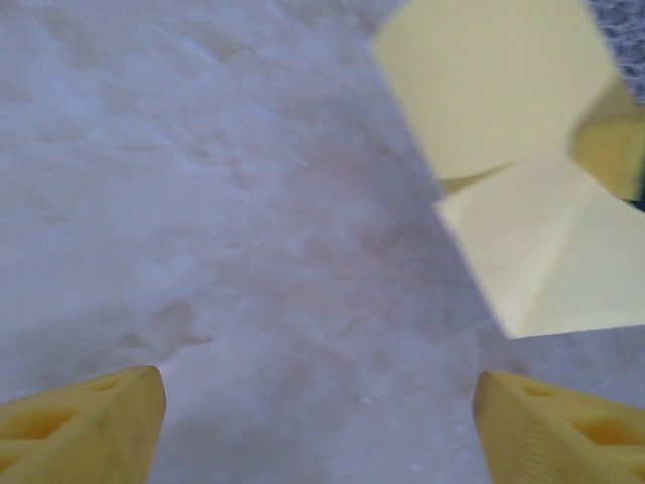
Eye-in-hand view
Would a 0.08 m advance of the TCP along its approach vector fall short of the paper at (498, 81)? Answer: Yep.
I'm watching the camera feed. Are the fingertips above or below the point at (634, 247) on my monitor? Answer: In the picture, the fingertips are below the point at (634, 247).
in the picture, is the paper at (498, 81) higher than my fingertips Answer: Yep.
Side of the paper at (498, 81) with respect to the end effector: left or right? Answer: My answer: right.
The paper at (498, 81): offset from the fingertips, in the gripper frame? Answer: Move 0.087 m to the right, 0.060 m up and 0.138 m forward.
